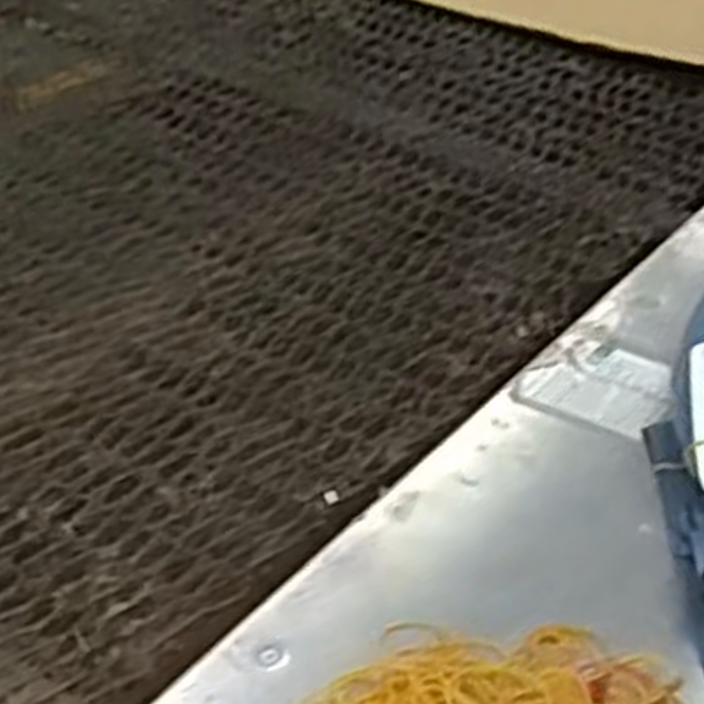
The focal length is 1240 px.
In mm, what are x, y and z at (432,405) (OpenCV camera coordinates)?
(47, 32, 723)

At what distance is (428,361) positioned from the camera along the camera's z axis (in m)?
0.763

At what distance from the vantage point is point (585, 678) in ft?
1.651

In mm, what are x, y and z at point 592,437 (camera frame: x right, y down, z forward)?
(127, 45, 650)

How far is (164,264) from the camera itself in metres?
0.862

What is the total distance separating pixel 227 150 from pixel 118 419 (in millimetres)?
318

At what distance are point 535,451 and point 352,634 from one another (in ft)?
0.505

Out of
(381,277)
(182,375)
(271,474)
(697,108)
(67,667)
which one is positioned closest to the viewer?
(67,667)

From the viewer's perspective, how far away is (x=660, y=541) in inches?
23.01

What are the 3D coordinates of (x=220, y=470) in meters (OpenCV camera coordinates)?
(-0.072, 0.066, 0.684)

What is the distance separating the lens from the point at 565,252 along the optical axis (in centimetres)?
86.0

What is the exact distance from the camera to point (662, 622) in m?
0.541

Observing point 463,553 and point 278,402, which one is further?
point 278,402

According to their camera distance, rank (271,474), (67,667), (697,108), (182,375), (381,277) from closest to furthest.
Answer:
1. (67,667)
2. (271,474)
3. (182,375)
4. (381,277)
5. (697,108)

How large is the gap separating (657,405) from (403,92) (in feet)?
1.548

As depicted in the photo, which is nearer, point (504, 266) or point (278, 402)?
point (278, 402)

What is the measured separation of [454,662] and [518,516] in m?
0.116

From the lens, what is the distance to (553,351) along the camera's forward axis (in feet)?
2.365

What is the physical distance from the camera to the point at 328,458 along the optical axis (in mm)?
689

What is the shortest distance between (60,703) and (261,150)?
0.530 meters

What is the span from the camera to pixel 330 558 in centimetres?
59.1

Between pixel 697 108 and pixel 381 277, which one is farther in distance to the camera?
pixel 697 108

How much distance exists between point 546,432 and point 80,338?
31.1 centimetres
